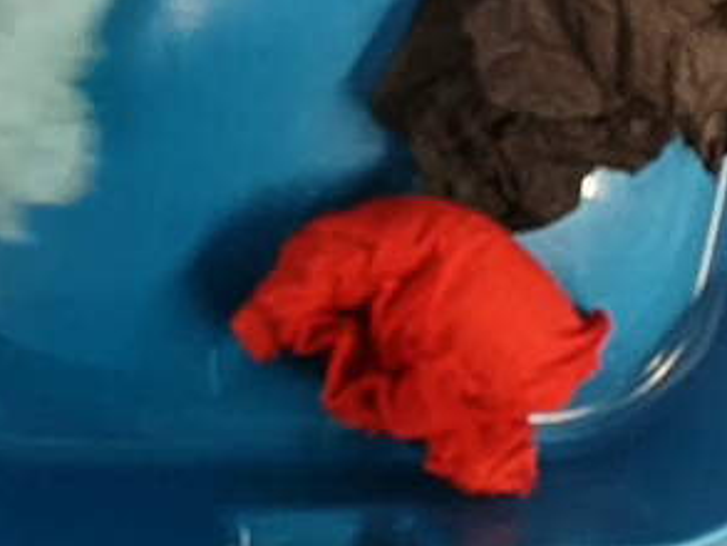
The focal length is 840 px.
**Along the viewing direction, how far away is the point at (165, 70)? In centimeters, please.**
8.2 centimeters

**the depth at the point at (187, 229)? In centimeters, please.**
8.6 centimeters

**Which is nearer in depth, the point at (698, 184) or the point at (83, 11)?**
the point at (83, 11)

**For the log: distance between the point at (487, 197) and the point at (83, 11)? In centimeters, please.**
4.3 centimeters

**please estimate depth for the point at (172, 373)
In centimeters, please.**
8.8 centimeters

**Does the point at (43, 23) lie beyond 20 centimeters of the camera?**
nope

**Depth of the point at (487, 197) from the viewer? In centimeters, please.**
8.1 centimeters

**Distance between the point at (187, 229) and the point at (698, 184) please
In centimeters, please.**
6.0 centimeters

